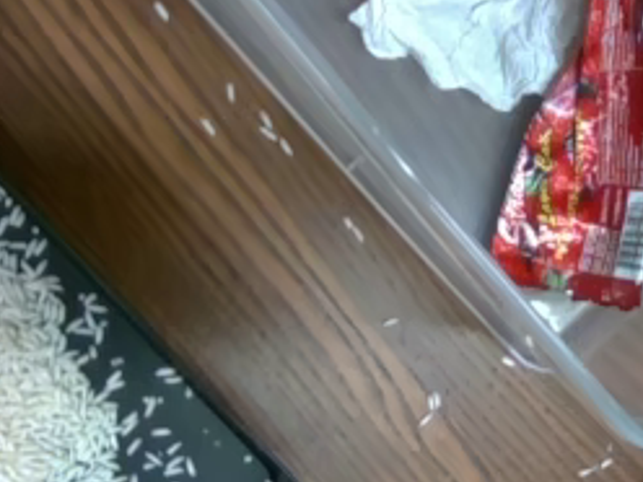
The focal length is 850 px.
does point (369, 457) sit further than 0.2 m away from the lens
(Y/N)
Y.
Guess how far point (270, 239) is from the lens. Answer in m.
0.312
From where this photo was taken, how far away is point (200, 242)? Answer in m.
0.308
